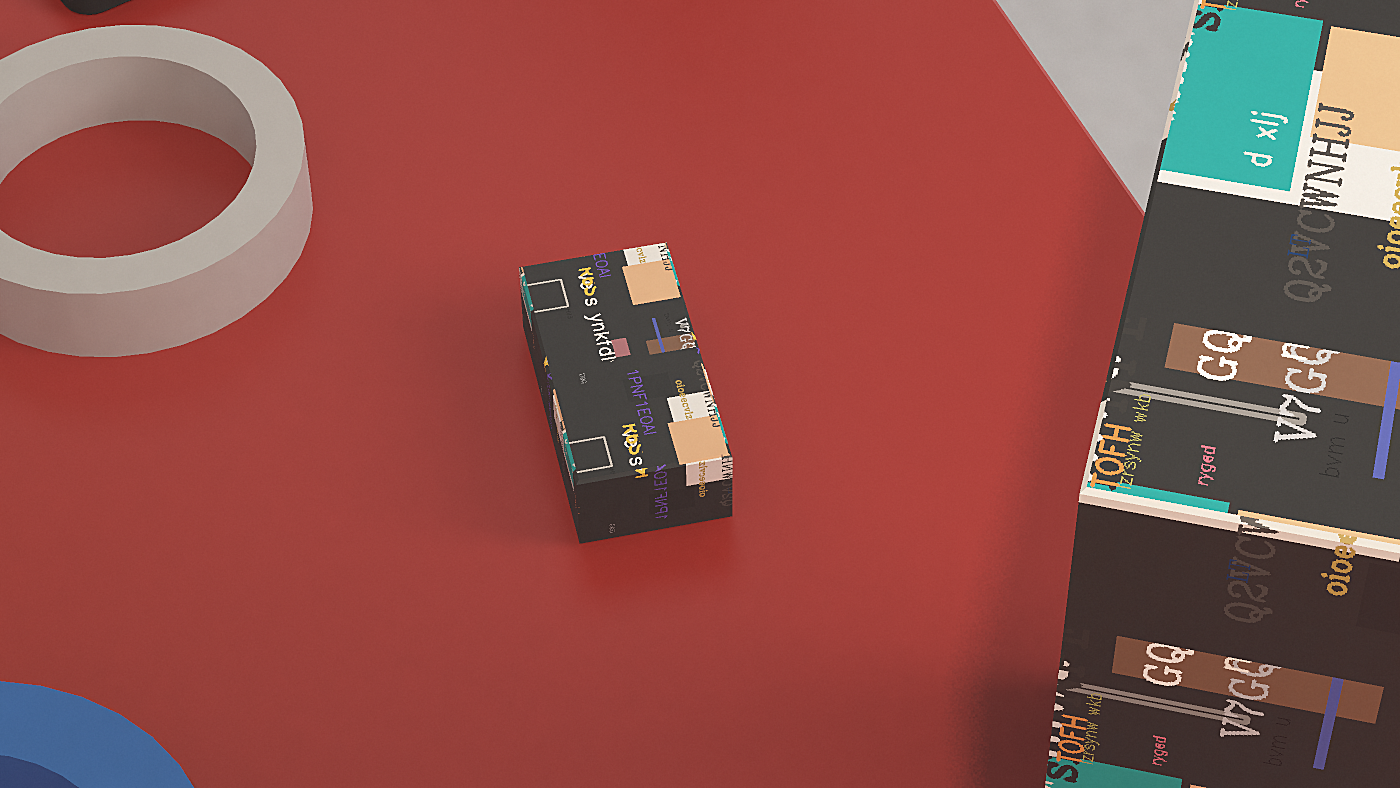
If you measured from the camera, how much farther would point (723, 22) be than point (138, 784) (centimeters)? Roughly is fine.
23
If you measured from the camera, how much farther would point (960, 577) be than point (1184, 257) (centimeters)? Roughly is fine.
32
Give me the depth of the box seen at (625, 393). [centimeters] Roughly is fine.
84
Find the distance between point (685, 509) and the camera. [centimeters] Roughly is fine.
84
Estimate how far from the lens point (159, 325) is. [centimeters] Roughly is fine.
88
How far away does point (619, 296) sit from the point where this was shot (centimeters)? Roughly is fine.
86
